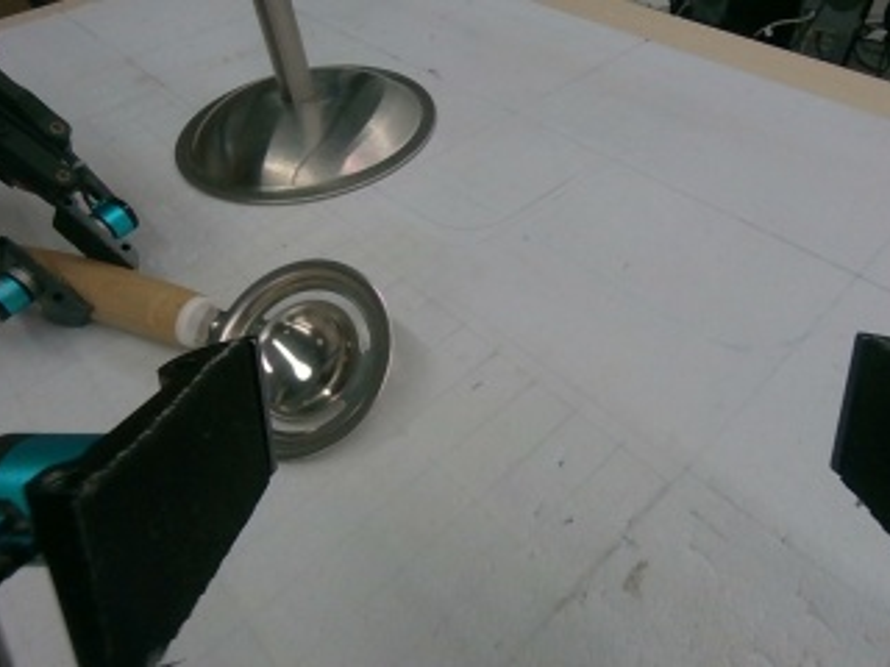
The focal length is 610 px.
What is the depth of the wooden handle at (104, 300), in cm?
24.0
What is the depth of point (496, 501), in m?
0.189
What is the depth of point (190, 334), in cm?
22.7
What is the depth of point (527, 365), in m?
0.223
